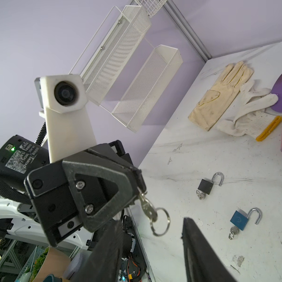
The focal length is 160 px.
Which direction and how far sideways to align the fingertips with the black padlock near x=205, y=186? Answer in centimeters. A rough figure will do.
Right 15cm
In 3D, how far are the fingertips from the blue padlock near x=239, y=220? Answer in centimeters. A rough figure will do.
30cm
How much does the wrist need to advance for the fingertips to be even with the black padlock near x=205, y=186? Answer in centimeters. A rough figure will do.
25cm
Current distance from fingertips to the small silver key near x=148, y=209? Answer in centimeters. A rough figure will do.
1cm
